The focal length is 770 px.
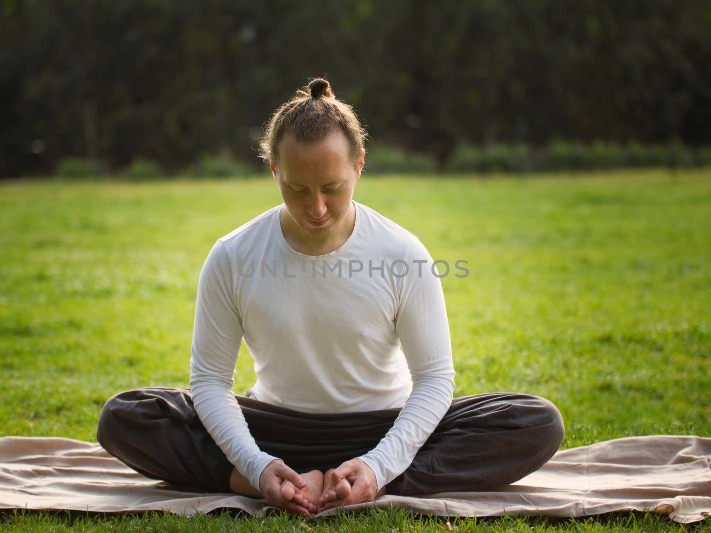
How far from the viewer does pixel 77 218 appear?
14517mm

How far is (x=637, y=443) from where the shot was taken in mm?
3815

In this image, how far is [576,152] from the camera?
84.8 feet

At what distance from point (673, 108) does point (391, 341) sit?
26.7m

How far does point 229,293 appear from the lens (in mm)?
3101

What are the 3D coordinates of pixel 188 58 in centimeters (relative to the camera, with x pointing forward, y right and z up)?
(3189, -696, 864)

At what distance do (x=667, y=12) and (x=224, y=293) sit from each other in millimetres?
28363

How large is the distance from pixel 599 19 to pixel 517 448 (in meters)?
29.1

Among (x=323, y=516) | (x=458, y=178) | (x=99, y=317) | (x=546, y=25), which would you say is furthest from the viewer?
(x=546, y=25)

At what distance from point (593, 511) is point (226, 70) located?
31033mm

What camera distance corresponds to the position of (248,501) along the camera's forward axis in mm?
3168

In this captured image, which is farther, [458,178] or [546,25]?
[546,25]

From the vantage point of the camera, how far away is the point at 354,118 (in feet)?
9.62

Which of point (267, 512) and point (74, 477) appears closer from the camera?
point (267, 512)

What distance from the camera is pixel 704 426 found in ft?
14.2

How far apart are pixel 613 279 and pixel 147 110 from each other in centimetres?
2608

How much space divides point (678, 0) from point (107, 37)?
21.9 meters

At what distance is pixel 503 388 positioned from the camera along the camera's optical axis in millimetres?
5215

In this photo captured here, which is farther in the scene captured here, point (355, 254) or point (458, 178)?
point (458, 178)

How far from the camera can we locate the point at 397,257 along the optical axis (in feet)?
10.2

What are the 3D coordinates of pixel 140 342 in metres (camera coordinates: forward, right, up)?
(6.50, -1.82, -0.65)

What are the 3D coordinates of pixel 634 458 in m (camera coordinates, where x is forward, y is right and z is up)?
(3.73, 1.36, -0.93)

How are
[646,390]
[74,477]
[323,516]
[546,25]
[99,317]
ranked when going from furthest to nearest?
[546,25] → [99,317] → [646,390] → [74,477] → [323,516]
